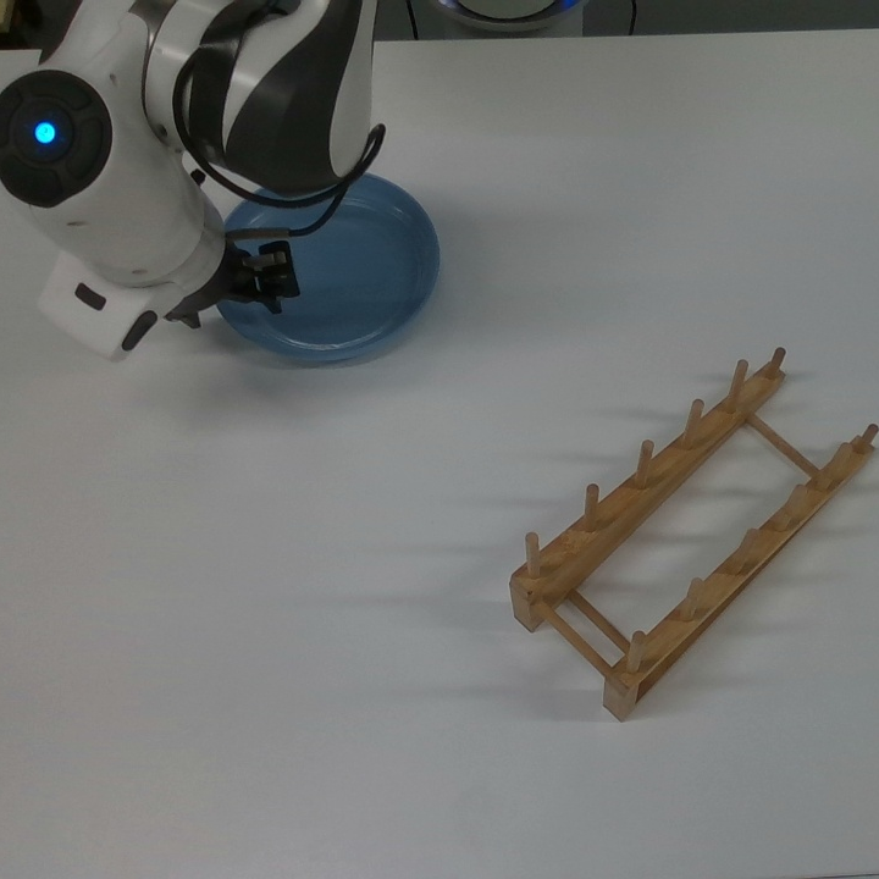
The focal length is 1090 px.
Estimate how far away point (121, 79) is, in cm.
59.8
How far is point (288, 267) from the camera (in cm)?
83.2
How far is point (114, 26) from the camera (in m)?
0.609
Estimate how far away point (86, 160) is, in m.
0.575
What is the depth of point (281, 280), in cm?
84.4
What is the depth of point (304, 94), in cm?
61.5
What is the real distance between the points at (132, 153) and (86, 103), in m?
0.033
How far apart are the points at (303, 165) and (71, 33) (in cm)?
14.4
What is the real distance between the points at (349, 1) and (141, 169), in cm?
15.3
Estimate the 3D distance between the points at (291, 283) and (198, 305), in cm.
8.8
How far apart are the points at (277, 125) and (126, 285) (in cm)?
16.7
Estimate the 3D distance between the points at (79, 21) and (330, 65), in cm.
14.1
